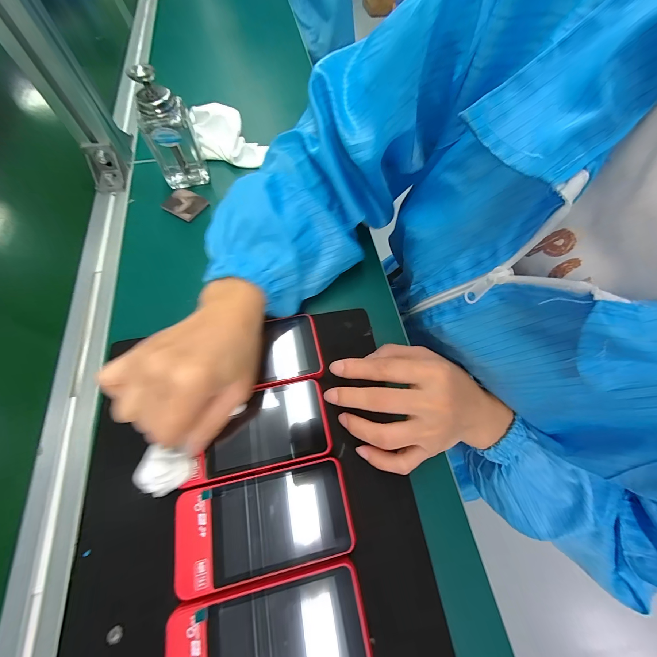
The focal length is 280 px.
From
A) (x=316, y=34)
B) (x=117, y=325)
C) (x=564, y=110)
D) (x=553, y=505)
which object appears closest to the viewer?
(x=564, y=110)

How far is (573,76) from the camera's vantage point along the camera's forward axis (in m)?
0.133

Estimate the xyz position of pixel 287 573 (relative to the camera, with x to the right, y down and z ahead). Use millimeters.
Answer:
(-27, 160, 184)

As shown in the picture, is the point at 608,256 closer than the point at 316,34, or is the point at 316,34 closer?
the point at 608,256

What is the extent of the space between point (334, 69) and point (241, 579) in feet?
1.305

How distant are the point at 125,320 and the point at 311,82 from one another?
326 millimetres

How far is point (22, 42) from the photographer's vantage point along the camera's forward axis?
0.273m

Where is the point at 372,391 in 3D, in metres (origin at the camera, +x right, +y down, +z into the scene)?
(0.034, 0.048, 0.216)

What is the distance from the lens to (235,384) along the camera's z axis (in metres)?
0.193

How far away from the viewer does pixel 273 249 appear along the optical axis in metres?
0.228

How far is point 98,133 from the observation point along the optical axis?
35.7 cm

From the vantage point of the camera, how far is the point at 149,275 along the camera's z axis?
36.2 cm

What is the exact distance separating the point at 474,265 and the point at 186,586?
284 mm

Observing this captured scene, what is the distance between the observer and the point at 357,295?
1.016 ft

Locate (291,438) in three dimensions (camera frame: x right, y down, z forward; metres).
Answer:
(-0.062, 0.185, 0.470)

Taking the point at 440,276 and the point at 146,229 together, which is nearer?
the point at 440,276

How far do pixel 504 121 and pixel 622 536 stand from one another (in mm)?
323

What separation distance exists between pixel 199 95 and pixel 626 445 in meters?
0.915

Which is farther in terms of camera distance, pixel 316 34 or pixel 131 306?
pixel 316 34

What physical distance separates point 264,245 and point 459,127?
16.9cm

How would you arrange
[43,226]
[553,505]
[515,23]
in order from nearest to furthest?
1. [515,23]
2. [553,505]
3. [43,226]

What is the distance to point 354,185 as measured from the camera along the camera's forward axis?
0.946ft

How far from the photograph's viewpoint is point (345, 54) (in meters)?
0.246
